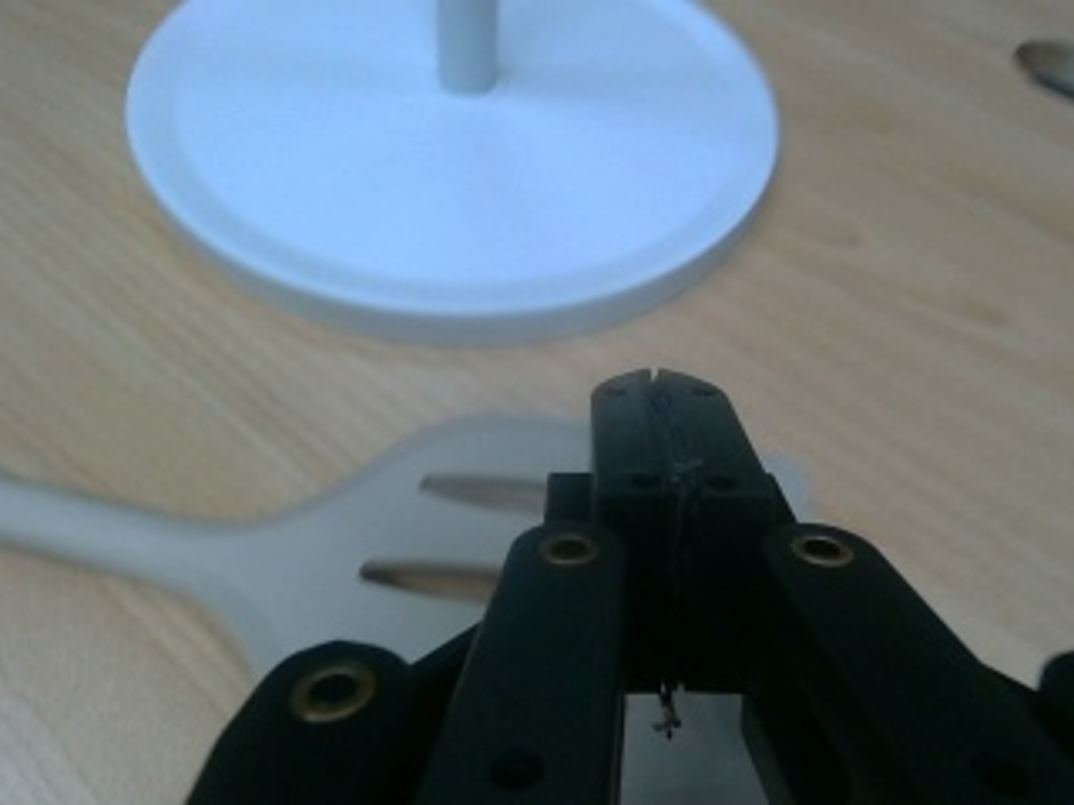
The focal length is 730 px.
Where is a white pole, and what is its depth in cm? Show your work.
Location: (458, 72)
Edge pixels: (441, 46), (495, 46)
Apparent size = 495 - 441 = 54 px
Actual size ≈ 1.7 cm
Distance from the camera = focal length · actual size / apparent size = 730 · 1.7 / 54 = 23.0 cm
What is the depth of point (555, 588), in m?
0.07
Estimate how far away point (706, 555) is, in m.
0.08
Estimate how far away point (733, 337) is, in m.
0.21
